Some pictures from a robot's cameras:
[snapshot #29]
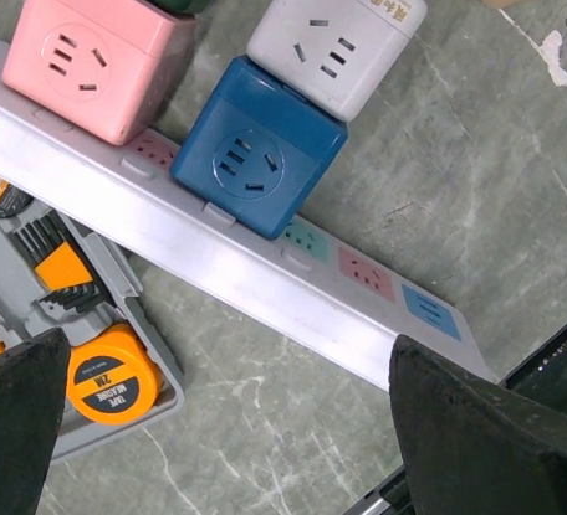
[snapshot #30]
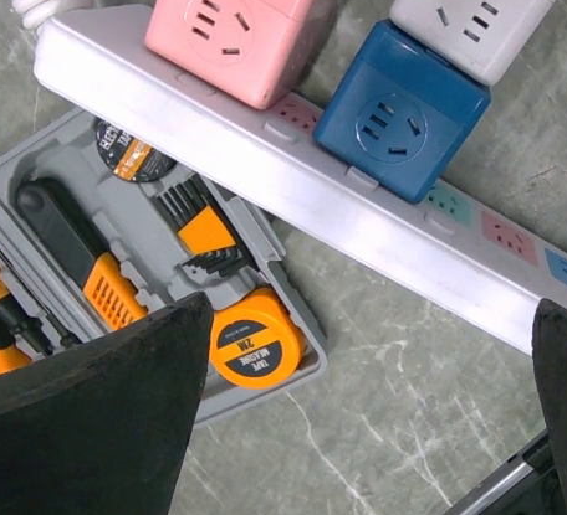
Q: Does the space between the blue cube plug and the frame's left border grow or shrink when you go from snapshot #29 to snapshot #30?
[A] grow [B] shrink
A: A
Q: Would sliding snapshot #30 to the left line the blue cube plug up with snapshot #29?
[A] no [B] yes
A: B
